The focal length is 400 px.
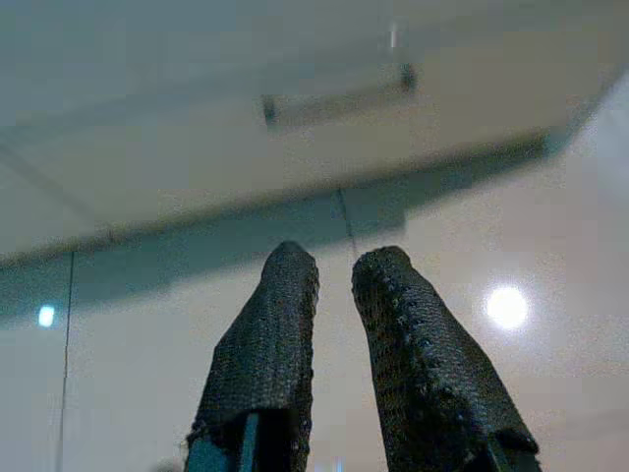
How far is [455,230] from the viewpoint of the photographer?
772 mm

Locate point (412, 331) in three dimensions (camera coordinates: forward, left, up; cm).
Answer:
(6.7, -1.6, -1.7)

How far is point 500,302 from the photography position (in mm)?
703

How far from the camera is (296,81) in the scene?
48.1 cm

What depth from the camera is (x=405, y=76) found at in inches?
19.99

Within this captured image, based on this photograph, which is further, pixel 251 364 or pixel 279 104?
pixel 279 104

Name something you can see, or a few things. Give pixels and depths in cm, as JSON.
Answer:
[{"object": "lowest drawer handle", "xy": [334, 102], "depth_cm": 52.6}]

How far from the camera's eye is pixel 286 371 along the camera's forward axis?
0.061 metres

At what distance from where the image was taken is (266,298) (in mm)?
71

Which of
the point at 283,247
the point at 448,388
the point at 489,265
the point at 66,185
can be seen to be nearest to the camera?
the point at 448,388

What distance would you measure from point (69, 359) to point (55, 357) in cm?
2.9

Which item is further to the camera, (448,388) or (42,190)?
(42,190)

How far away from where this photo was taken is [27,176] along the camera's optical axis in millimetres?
556

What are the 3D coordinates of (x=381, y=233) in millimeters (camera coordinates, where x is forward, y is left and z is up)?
(779, -131, -4)

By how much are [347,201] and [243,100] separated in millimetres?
373

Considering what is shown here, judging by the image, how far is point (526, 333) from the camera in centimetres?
67.7
